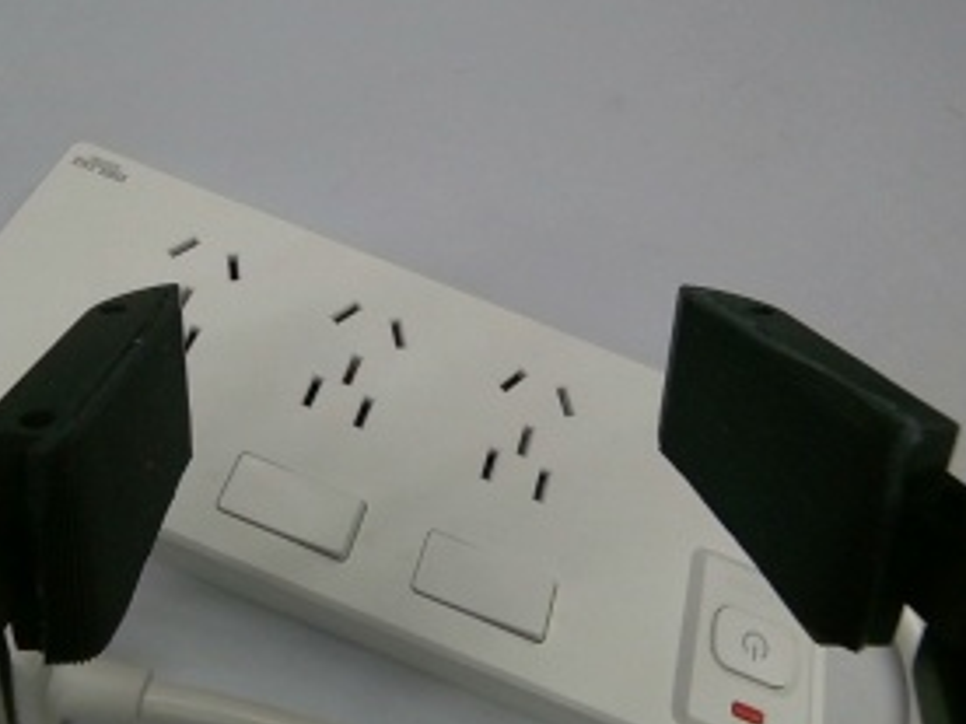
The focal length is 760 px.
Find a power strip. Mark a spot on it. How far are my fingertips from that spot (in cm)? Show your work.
Where the fingertips would meet: at (446, 346), depth ≈ 11.2 cm
Power strip: at (432, 498), depth ≈ 16.7 cm
Ahead = object depth − fingertip depth = 16.7 − 11.2 = 5.5 cm
Right of the fingertips ≈ 0.2 cm
Down from the fingertips ≈ 3.4 cm
Total distance = √(ahead² + right² + down²) = √(5.5² + 0.2² + 3.4²) = 6.5 cm
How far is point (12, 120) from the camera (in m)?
0.233
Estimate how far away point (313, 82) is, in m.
0.261
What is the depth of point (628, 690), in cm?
15.3
